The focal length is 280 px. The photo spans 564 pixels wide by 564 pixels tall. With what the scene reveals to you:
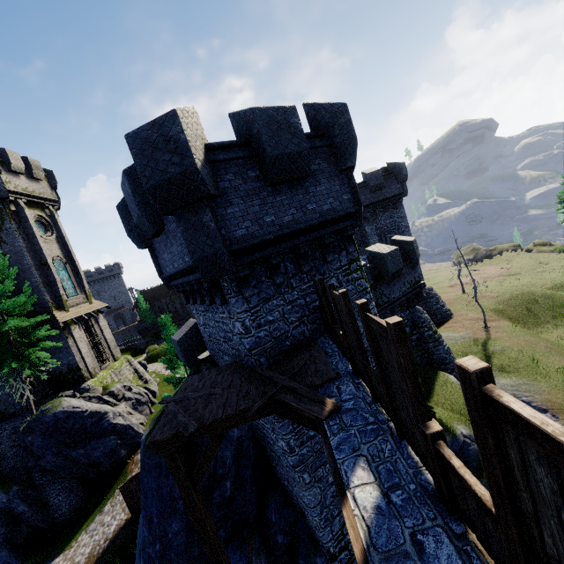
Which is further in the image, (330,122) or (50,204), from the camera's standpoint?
(50,204)

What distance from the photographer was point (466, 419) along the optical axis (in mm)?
14594

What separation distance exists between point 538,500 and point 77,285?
1312 inches

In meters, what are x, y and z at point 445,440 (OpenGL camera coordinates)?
(1.57, -1.52, -2.71)

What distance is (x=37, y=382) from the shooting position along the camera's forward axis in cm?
2330

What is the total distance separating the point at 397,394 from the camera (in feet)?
11.4

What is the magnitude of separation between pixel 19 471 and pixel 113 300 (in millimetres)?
61564

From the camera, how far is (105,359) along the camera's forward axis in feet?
91.2

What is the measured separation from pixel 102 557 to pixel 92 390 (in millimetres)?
11700

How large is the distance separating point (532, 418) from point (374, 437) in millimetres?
3240

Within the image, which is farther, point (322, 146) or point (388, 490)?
point (322, 146)

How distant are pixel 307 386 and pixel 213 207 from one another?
179 inches

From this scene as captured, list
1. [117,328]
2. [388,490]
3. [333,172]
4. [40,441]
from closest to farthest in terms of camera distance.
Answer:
[388,490] < [333,172] < [40,441] < [117,328]

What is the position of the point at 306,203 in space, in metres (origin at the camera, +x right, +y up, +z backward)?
(0.69, 2.26, -8.08)

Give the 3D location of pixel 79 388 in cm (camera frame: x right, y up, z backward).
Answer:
(-1723, -905, -2403)

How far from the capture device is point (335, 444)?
425cm

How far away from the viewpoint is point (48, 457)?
19.3m

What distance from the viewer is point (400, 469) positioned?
3.50 metres

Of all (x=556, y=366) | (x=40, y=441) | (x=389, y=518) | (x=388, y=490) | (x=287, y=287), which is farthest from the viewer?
(x=40, y=441)

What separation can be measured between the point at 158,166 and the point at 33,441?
908 inches

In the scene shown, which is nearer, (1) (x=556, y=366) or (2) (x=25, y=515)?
(1) (x=556, y=366)

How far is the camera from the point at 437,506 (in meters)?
2.95

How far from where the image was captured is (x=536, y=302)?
2591cm
